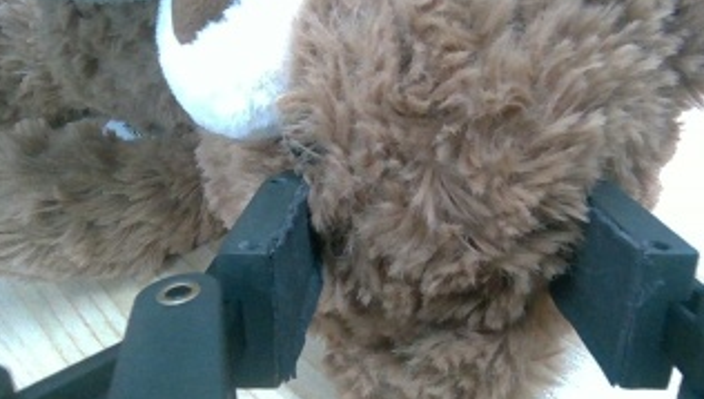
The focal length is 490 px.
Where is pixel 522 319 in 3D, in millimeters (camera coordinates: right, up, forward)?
(31, -22, 88)

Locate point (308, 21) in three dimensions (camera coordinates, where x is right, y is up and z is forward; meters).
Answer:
(-0.007, 0.030, 0.080)

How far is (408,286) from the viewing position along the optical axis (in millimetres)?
85

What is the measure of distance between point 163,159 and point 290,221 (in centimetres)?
11.1

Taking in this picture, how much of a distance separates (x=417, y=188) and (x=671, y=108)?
48 mm

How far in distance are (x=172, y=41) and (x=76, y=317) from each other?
11.6 centimetres

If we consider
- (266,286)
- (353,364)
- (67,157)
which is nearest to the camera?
(266,286)

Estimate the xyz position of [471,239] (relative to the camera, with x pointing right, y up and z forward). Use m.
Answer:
(0.020, -0.007, 0.079)

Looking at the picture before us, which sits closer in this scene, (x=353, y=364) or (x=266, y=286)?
(x=266, y=286)

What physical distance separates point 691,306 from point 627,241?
13 mm

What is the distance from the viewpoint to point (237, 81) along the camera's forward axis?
10.5 centimetres

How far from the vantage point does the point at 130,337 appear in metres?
0.061

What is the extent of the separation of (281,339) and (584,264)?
51mm

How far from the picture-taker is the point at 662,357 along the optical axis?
0.071 m

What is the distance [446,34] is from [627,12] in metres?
0.029

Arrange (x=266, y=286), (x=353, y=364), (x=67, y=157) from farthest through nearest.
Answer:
(x=67, y=157), (x=353, y=364), (x=266, y=286)

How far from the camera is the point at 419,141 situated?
76 mm

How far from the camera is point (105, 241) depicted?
0.169 meters

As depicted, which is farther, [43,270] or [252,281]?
[43,270]

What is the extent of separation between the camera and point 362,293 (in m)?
0.088

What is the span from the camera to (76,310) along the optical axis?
0.587 feet

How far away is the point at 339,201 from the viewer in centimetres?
8.3
